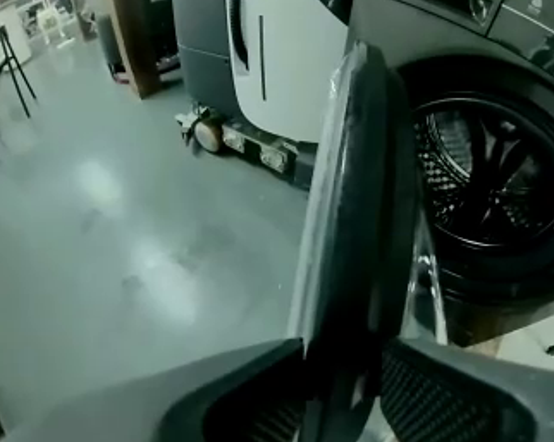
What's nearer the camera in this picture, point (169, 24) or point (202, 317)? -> point (202, 317)
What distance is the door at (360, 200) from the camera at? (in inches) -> 3.7
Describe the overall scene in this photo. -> A gripper is at the open door of a front-loading washing machine, whose dark metal drum is visible on the right. Behind the door, a white and dark grey machine on a wheeled base stands on a shiny grey-green floor. A wooden post and a dark stool or stand are in the background at the upper left.
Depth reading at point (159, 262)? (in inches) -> 33.3
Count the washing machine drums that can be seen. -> One
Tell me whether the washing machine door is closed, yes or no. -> No, it's open.
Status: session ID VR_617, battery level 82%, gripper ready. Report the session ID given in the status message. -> VR_617
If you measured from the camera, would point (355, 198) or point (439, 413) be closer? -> point (439, 413)
